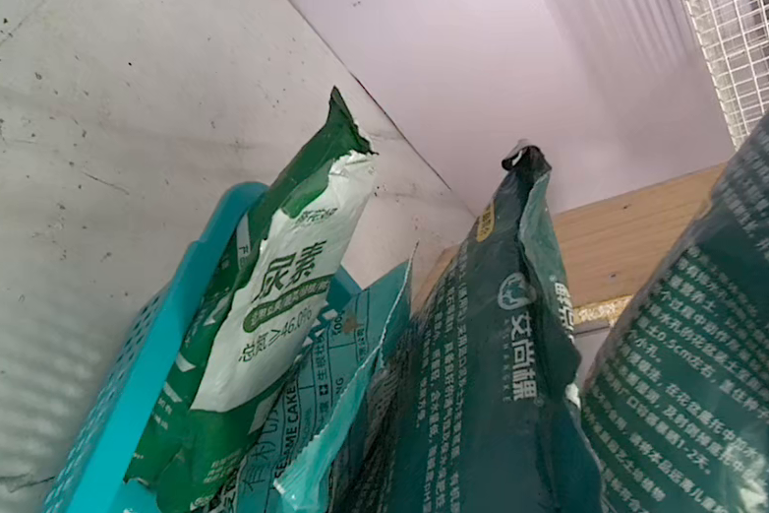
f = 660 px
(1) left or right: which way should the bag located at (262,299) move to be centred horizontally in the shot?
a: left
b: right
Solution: b: right
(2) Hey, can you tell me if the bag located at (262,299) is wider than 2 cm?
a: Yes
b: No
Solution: a: Yes
